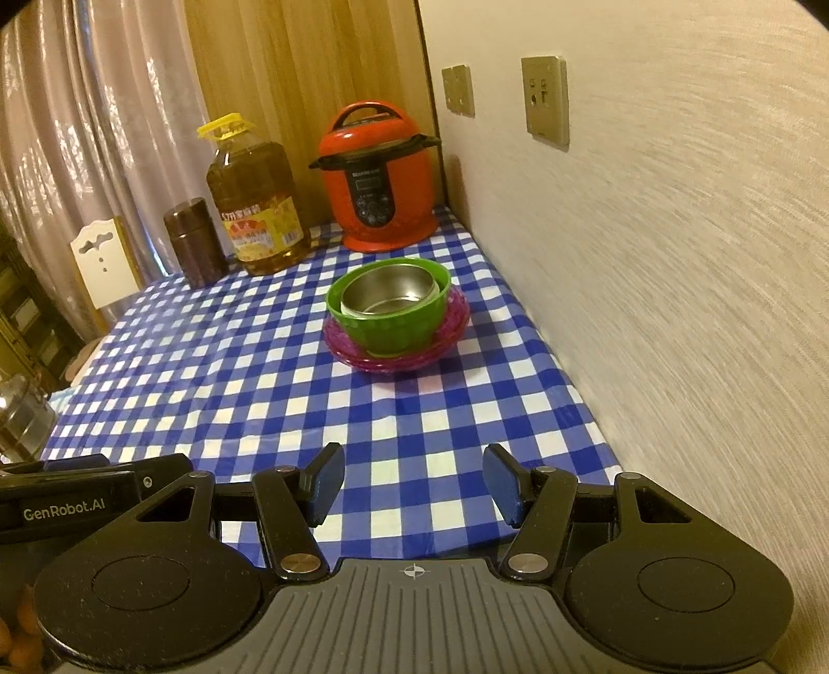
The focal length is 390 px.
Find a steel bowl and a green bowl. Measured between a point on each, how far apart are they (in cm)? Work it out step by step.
Steel bowl: at (389, 289), depth ~ 49.7 cm
Green bowl: at (387, 335), depth ~ 42.2 cm
Gap across the image ~ 6.5 cm
Depth gap = 49.7 - 42.2 = 7.5 cm
Distance = sqrt(gap across the image**2 + depth gap**2) = sqrt(6.5**2 + 7.5**2) = 9.9 cm
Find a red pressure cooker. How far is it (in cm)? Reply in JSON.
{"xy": [372, 160], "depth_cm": 61.4}
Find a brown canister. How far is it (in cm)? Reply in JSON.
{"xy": [188, 223], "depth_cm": 71.5}
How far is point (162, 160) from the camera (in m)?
1.37
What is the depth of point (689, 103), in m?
0.14
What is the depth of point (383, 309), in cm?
49.7
